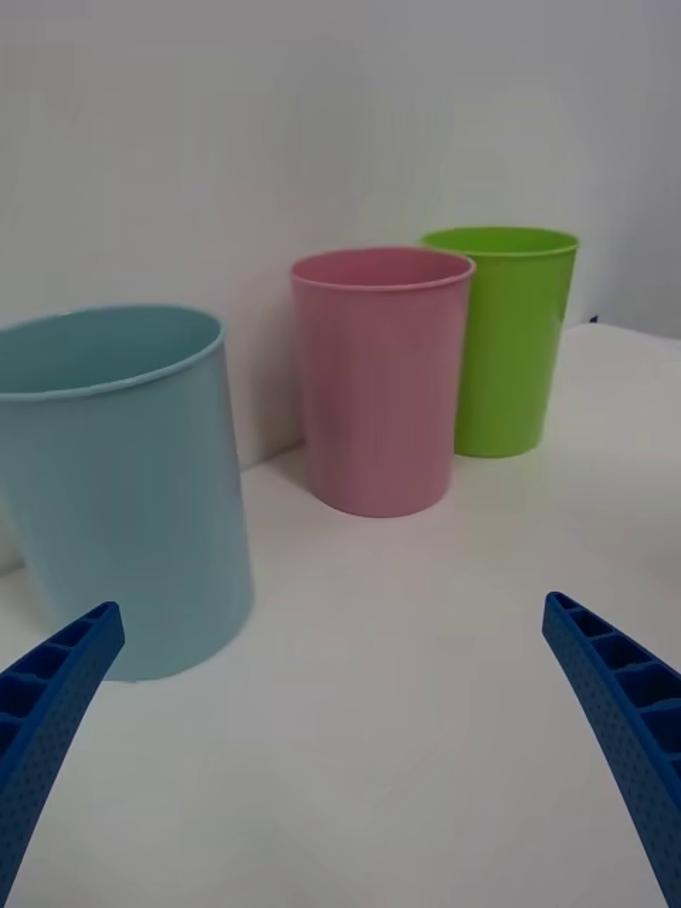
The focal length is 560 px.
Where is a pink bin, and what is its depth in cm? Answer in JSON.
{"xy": [379, 358], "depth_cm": 45.4}
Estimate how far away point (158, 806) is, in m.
0.315
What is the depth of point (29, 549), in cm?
34.0
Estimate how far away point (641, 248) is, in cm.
101.0
